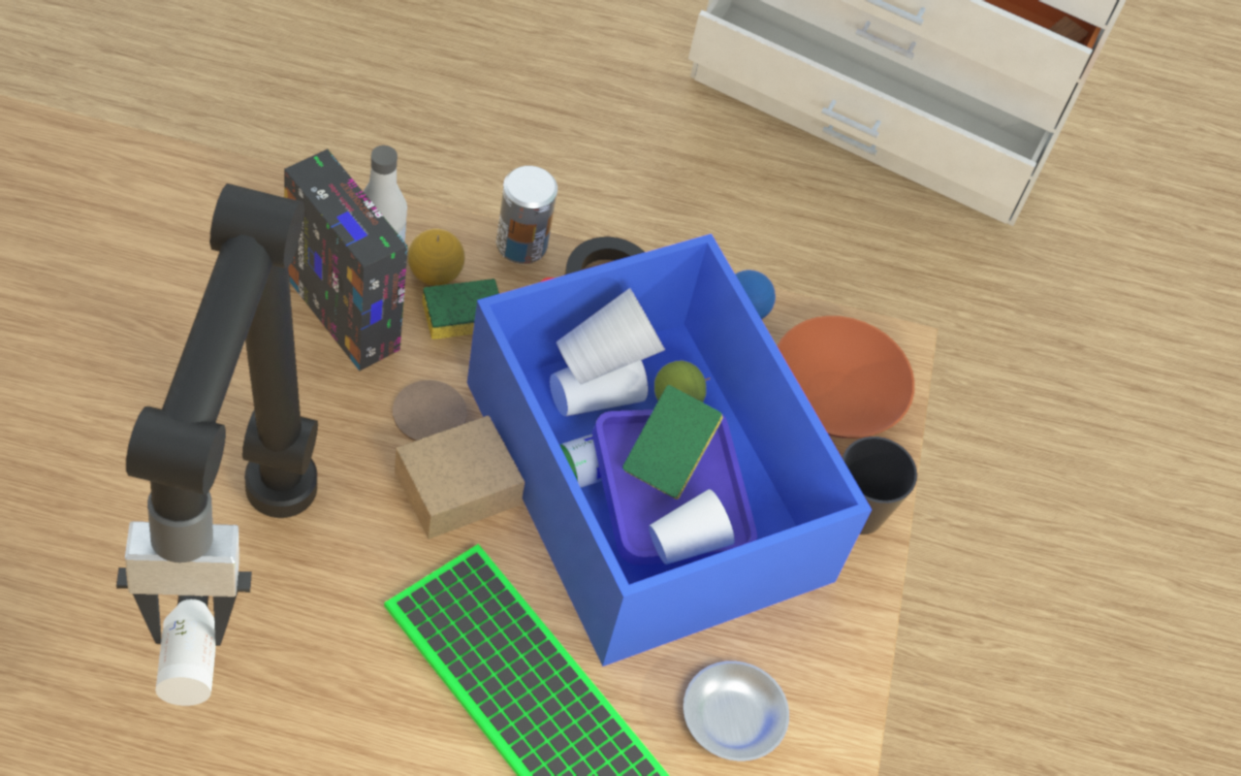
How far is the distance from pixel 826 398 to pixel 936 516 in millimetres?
789

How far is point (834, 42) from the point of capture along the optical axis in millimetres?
3391

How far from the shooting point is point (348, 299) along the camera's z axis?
218.4 cm

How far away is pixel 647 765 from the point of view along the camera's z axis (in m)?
2.025

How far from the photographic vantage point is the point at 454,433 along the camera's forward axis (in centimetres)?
217.7

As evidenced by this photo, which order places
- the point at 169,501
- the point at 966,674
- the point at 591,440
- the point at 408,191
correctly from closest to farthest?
the point at 169,501, the point at 591,440, the point at 966,674, the point at 408,191

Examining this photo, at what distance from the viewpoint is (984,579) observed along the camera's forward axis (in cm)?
300.7

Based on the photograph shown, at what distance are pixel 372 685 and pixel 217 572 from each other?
377 millimetres

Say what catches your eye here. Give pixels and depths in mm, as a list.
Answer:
- coaster (428, 409): 2249 mm
- can (525, 214): 2305 mm

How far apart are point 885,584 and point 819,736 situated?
0.215m

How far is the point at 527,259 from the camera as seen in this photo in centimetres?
238.0

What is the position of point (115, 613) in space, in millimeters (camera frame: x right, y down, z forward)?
(-548, 245, 2056)

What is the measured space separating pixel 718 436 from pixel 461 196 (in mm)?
1193

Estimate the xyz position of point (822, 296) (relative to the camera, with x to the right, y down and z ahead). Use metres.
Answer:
(0.350, -0.159, 3.276)

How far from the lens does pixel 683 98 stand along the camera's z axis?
348.5 cm

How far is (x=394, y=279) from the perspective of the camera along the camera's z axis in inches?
85.04

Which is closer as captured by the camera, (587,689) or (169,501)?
(169,501)

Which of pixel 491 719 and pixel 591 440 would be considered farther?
pixel 591 440
